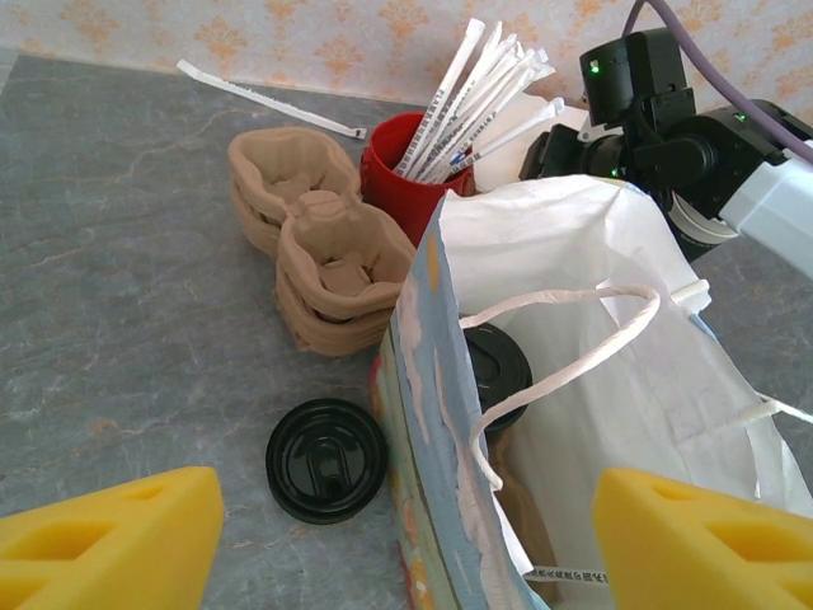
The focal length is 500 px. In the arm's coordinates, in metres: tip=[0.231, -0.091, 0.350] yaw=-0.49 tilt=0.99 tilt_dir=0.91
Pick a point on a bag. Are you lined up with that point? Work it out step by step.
Bag: pixel (540, 254)
Spot straight below the gripper: (303, 564)
Gap right in the picture ≈ 0.123 m
Gap up in the picture ≈ 0.170 m
Picture right, in the arm's axes = (cos(yaw), sin(yaw)) = (cos(-0.49), sin(-0.49)) = (0.882, -0.471)
Picture up, in the arm's axes = (-sin(yaw), cos(yaw)) = (0.471, 0.882)
Move = gap right · picture right + gap up · picture up = 0.123 · (0.882, -0.471) + 0.170 · (0.471, 0.882) = (0.189, 0.092) m
Target = tip + move = (0.231, -0.091) + (0.189, 0.092) = (0.420, 0.001) m
Length of the move = √(0.189² + 0.092²) = 0.210 m
Lined up (within 0.02 m)? 0.210 ≥ 0.02, so no
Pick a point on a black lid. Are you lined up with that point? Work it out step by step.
Black lid: pixel (325, 454)
Spot straight below the gripper: (303, 564)
Gap right in the picture ≈ 0.008 m
Gap up in the picture ≈ 0.074 m
Picture right, in the arm's axes = (cos(yaw), sin(yaw)) = (cos(-0.49), sin(-0.49)) = (0.882, -0.471)
Picture up, in the arm's axes = (-sin(yaw), cos(yaw)) = (0.471, 0.882)
Move = gap right · picture right + gap up · picture up = 0.008 · (0.882, -0.471) + 0.074 · (0.471, 0.882) = (0.042, 0.061) m
Target = tip + move = (0.231, -0.091) + (0.042, 0.061) = (0.273, -0.030) m
Length of the move = √(0.042² + 0.061²) = 0.074 m
Lined up (within 0.02 m)? 0.074 ≥ 0.02, so no
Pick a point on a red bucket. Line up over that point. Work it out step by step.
Red bucket: pixel (410, 202)
Spot straight below the gripper: (303, 564)
Gap right in the picture ≈ 0.067 m
Gap up in the picture ≈ 0.295 m
Picture right, in the arm's axes = (cos(yaw), sin(yaw)) = (cos(-0.49), sin(-0.49)) = (0.882, -0.471)
Picture up, in the arm's axes = (-sin(yaw), cos(yaw)) = (0.471, 0.882)
Move = gap right · picture right + gap up · picture up = 0.067 · (0.882, -0.471) + 0.295 · (0.471, 0.882) = (0.198, 0.229) m
Target = tip + move = (0.231, -0.091) + (0.198, 0.229) = (0.429, 0.138) m
Length of the move = √(0.198² + 0.229²) = 0.303 m
Already lined up (within 0.02 m)? 0.303 ≥ 0.02, so no
